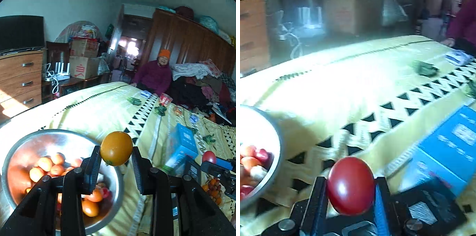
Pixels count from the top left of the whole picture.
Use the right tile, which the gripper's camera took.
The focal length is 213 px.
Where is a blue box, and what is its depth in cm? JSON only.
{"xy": [455, 145], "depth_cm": 25.7}
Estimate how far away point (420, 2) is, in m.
2.354
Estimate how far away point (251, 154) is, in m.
0.372
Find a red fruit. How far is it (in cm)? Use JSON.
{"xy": [351, 185], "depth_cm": 10.6}
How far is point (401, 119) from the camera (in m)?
0.516
